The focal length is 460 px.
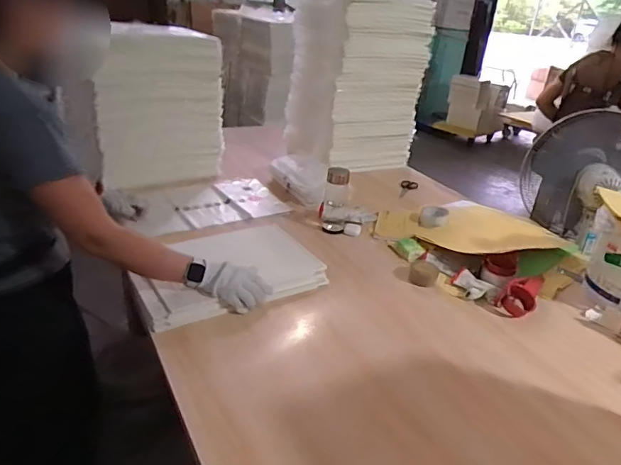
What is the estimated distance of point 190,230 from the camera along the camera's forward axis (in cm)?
129.3

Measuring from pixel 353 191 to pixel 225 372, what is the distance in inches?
34.39

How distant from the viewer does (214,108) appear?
1472mm

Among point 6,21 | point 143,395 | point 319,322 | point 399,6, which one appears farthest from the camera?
point 143,395

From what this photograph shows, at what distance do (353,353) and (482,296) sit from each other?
0.400 meters

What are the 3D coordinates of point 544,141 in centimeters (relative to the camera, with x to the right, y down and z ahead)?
(121.3, -47.3, 228.8)

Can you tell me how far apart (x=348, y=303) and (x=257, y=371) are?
282mm

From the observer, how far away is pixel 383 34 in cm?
157.3

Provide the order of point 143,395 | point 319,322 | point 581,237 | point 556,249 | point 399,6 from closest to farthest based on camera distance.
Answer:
point 319,322 → point 556,249 → point 581,237 → point 399,6 → point 143,395

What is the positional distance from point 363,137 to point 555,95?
4.020 feet

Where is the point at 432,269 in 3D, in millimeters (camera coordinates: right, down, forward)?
(309, 93, 1139)

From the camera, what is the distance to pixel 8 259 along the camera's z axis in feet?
3.285

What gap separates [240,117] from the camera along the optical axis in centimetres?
280.6

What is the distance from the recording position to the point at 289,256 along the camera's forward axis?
1.126 metres

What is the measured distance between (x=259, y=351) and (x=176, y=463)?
4.459 feet

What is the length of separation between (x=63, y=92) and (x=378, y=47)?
3.316ft

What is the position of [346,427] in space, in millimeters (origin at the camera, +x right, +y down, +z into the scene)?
(59, 315, 739)

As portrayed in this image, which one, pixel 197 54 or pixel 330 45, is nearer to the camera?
pixel 197 54

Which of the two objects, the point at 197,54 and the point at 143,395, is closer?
the point at 197,54

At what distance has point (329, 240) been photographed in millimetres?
1320

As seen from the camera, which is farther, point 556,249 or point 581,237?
point 581,237

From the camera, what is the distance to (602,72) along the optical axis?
2073 mm

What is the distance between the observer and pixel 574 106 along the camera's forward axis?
218.2 cm
